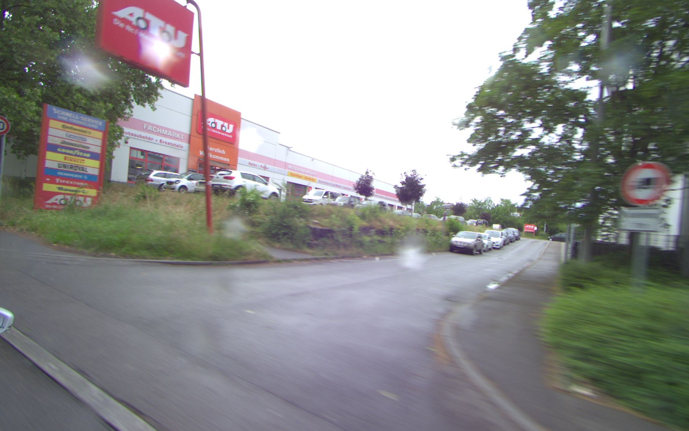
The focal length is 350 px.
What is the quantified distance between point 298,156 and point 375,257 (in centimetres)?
2893

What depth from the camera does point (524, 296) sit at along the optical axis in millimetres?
8507

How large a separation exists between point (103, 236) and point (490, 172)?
521 inches

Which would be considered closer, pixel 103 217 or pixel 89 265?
pixel 89 265

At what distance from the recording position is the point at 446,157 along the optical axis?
43.4ft

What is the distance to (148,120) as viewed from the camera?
26839mm

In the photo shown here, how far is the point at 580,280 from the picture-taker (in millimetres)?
8778

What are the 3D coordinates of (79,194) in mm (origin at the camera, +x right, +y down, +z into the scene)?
(-9694, -1071, 12899)

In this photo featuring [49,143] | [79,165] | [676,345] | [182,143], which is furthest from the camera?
[182,143]

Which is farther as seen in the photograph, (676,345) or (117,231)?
(117,231)

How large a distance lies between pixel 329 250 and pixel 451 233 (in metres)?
17.7

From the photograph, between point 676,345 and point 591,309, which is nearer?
point 676,345

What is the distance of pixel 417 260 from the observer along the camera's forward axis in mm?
16504

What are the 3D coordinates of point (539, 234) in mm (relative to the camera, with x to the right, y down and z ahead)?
(38702, 1785, 70722)

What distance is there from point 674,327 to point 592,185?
5804 mm

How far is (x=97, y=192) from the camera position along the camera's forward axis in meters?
13.4

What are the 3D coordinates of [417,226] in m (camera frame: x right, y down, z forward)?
(4.94, 0.06, 24.43)

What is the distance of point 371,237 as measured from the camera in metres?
17.6

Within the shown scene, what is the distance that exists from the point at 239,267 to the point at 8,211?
25.5 feet

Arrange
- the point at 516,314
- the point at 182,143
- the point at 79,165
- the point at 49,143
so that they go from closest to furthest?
1. the point at 516,314
2. the point at 49,143
3. the point at 79,165
4. the point at 182,143

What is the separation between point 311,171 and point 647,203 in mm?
41099

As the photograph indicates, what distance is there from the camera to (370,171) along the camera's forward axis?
33296mm

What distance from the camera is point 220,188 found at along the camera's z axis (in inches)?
734
